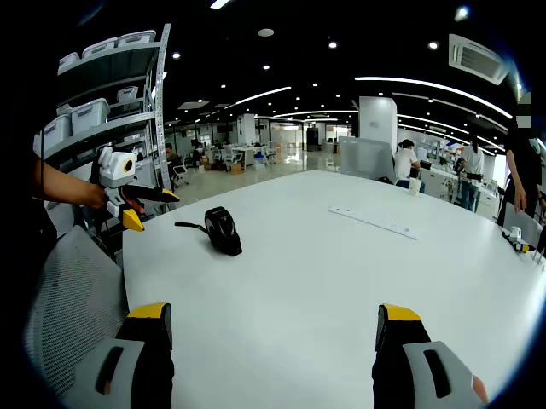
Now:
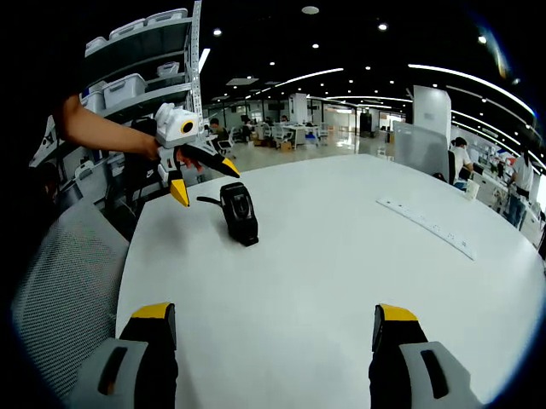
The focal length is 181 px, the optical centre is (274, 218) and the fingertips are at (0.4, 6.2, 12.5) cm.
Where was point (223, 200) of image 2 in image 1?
[210, 222]
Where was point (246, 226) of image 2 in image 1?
[231, 240]
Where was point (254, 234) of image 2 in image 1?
[239, 246]
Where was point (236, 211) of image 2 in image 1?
[224, 229]
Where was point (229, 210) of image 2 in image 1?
[216, 229]
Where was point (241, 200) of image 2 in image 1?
[227, 220]
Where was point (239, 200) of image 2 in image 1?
[225, 220]
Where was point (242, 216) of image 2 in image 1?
[228, 232]
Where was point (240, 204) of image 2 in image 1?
[226, 223]
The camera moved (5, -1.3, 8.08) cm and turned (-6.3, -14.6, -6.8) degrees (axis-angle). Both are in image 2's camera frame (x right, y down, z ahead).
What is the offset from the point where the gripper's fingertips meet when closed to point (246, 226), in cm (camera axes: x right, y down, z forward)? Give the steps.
Match in image 1: (231, 240)
Lens distortion: small
With the camera's turn undone = (231, 240) rotated by (6.3, 14.6, 6.8) degrees = (277, 217)
Shift in x = 277 - 246 = 31 px
Pixels from centre = 277 - 274 = 3 px
Depth = (focal length * move right - pixels from centre * move ahead) / shift = (181 * 5 - 3 * 8.08) / 31 = (905 - 24.24) / 31 = 880.76 / 31 = 28.4 cm
Right of the camera = (x - centre x) * depth / focal length = (246 - 274) * 28.4 / 181 = -4.4 cm
Down from the camera = (y - centre y) * depth / focal length = (226 - 218) * 28.4 / 181 = 1.3 cm
Offset = (right, down, depth) - fingertips = (-4.4, 1.3, 28.4) - (0.4, 6.2, 12.5) = (-4.8, -4.9, 15.9) cm
Between the fingers? no
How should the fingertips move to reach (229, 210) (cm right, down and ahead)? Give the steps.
Match in image 1: (216, 229)
Lens distortion: small
With the camera's turn undone = (216, 229) rotated by (6.3, 14.6, 6.8) degrees = (264, 205)
Shift in x = 264 - 229 = 35 px
Pixels from centre = 264 - 274 = -10 px
Depth = (focal length * move right - pixels from centre * move ahead) / shift = (181 * 5 - (-10) * 8.08) / 35 = (905 - (-80.8)) / 35 = 985.8 / 35 = 28.2 cm
Right of the camera ≈ -7.3 cm
Down from the camera ≈ -1.3 cm
Offset = (right, down, depth) - fingertips = (-7.3, -1.3, 28.2) - (0.4, 6.2, 12.5) = (-7.7, -7.5, 15.7) cm
Between the fingers? no
